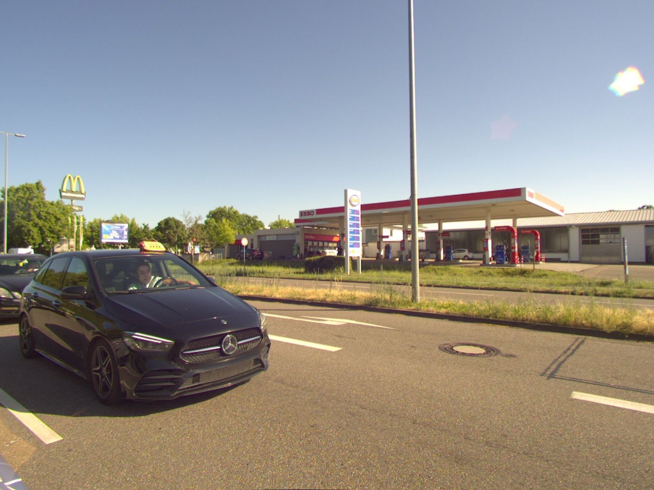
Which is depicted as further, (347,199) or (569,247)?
(569,247)

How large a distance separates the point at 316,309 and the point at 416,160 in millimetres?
4344

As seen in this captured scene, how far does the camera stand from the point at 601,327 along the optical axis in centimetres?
723

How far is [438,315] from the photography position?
8.86 m

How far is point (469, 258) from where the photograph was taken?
5453cm

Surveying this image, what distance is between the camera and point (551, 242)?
51.6m

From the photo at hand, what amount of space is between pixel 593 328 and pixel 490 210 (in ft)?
103

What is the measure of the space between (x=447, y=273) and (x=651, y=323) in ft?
80.5

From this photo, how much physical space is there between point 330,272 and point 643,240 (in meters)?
36.9

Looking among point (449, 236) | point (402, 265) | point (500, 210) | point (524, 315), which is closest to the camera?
point (524, 315)

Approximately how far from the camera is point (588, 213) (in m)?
57.4

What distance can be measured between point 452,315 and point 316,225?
44429 millimetres

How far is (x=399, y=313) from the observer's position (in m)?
9.33

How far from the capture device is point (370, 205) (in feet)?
132

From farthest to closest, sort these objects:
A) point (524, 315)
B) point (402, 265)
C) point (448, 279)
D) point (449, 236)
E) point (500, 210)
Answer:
1. point (449, 236)
2. point (500, 210)
3. point (402, 265)
4. point (448, 279)
5. point (524, 315)

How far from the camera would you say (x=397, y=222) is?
50.6m

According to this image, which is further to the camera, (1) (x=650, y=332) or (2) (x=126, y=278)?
(1) (x=650, y=332)

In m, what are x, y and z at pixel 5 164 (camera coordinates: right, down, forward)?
(-23.72, -5.79, 28.76)

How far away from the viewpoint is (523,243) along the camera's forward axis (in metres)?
43.1

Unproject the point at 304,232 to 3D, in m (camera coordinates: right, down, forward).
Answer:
(-3.12, -1.69, 55.02)

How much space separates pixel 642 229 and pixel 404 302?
1919 inches

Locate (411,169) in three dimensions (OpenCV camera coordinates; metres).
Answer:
(2.02, -1.76, 9.93)

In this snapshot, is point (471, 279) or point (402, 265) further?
point (402, 265)
